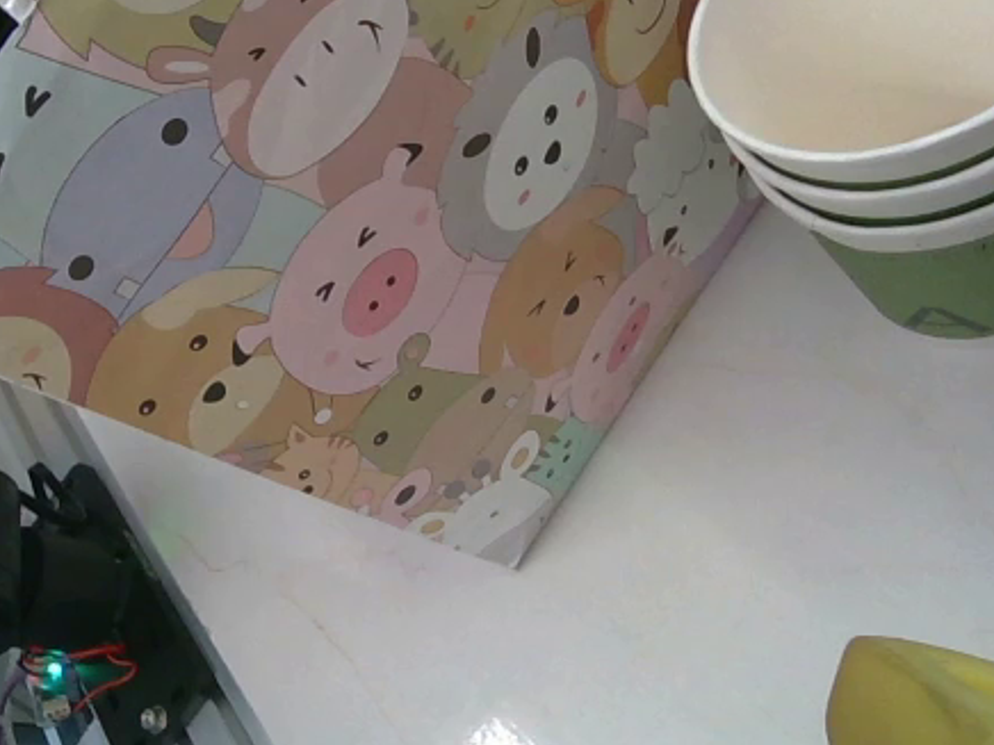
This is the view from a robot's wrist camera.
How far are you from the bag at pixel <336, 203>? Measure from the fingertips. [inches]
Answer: 5.7 inches
